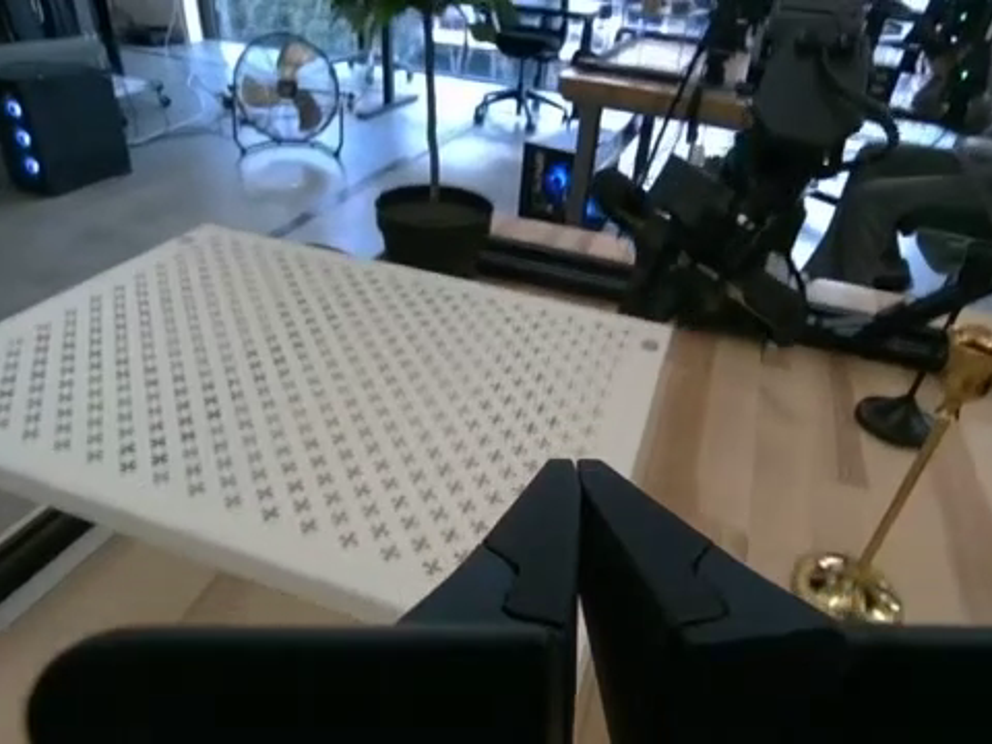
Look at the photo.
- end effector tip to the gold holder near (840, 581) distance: 39.3 cm
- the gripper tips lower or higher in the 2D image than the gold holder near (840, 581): higher
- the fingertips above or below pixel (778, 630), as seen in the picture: above
